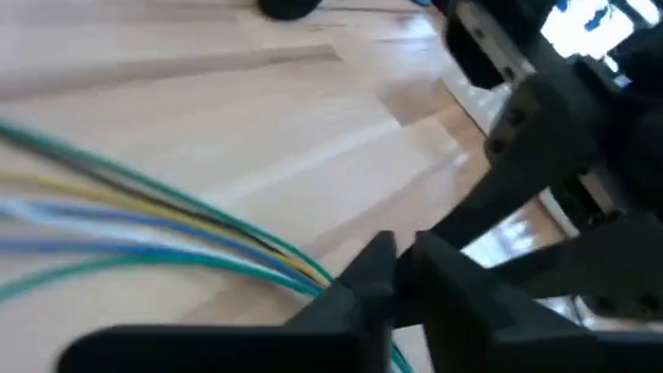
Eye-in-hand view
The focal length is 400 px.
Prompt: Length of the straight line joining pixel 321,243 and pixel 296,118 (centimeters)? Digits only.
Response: 8.3

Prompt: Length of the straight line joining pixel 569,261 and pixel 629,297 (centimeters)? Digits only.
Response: 1.9

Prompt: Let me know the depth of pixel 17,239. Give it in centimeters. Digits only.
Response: 13.2

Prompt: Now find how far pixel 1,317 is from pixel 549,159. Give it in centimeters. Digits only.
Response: 16.4

